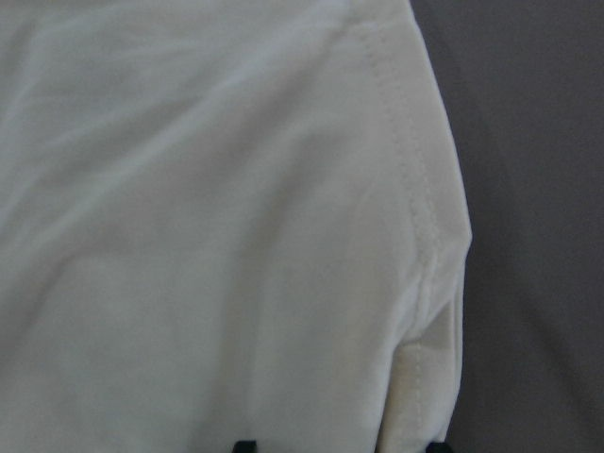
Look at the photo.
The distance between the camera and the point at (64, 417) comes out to 5.7 in.
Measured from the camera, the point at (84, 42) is 5.9 in away.
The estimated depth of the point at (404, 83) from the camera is 5.7 in.
